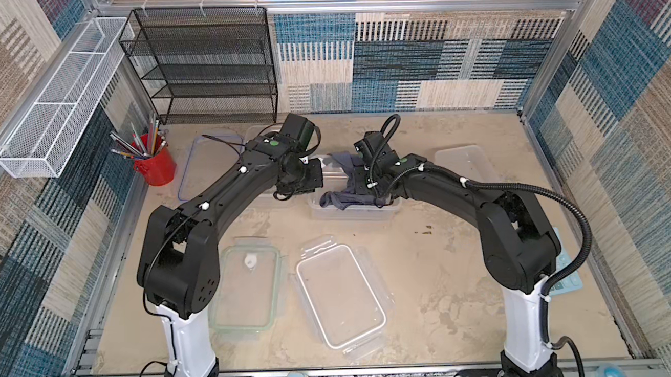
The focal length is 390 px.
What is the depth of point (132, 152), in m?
1.000
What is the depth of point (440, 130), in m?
1.195
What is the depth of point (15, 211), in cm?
70.6
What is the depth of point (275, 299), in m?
0.858
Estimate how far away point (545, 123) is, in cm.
116.9
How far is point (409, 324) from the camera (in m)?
0.837
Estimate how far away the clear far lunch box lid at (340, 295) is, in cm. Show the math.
True size ≈ 22.1 cm
Endpoints: (321, 341), (360, 249)
Apparent size = √((360 - 321)² + (341 - 249)²) = 100 px
Distance = focal length × true size / apparent size = 390 × 22.1 / 100 = 86.2 cm
